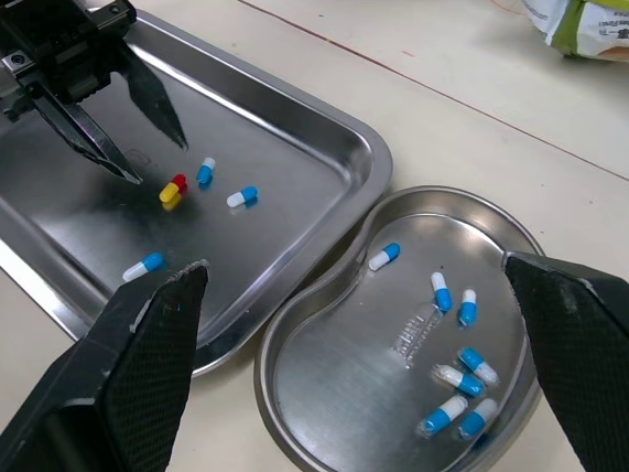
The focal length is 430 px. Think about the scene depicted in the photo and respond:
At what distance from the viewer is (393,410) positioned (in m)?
0.20

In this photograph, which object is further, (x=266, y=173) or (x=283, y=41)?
(x=283, y=41)

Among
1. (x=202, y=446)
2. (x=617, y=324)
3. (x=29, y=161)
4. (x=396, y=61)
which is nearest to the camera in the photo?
(x=617, y=324)

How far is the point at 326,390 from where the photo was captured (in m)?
0.20

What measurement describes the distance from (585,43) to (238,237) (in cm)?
30.5

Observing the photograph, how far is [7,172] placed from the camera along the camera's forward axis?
0.921 feet

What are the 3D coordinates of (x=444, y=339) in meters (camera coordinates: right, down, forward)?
(0.068, 0.054, 0.221)

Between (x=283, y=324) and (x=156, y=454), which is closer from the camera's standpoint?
(x=156, y=454)

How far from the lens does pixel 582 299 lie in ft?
0.24

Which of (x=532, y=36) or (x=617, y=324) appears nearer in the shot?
(x=617, y=324)

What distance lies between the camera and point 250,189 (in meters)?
0.28

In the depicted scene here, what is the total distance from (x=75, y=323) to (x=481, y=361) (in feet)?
0.64

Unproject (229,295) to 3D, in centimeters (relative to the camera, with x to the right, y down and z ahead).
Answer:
(-4.6, 3.2, 23.3)

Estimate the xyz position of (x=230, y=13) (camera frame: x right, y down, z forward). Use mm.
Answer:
(-80, -211, 407)

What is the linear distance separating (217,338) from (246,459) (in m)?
0.05

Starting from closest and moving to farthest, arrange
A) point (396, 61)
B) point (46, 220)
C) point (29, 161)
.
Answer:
point (46, 220), point (29, 161), point (396, 61)

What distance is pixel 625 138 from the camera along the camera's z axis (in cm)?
31.9

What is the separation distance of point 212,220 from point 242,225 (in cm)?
2.0

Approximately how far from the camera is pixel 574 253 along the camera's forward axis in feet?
0.83

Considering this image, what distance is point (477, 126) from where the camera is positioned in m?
0.32

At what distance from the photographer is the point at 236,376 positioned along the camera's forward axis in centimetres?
20.4

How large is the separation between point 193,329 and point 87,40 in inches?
8.47

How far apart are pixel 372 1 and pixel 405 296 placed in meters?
0.33
